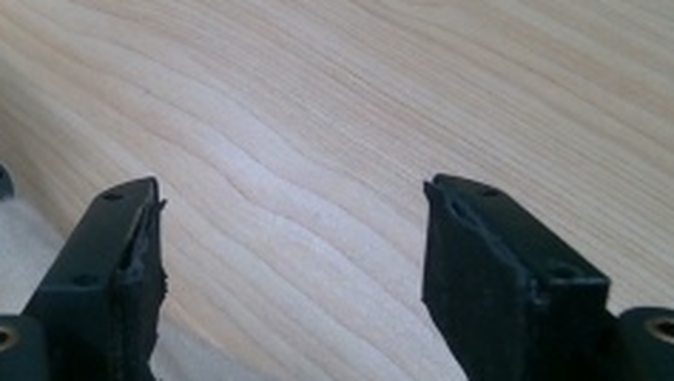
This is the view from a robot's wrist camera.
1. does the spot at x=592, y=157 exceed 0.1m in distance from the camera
Yes
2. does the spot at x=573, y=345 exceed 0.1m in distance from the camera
No
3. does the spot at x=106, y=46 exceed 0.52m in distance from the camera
No
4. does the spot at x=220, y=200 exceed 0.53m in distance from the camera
No
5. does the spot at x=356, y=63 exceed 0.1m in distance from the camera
Yes
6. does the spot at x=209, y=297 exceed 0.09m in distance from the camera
Yes
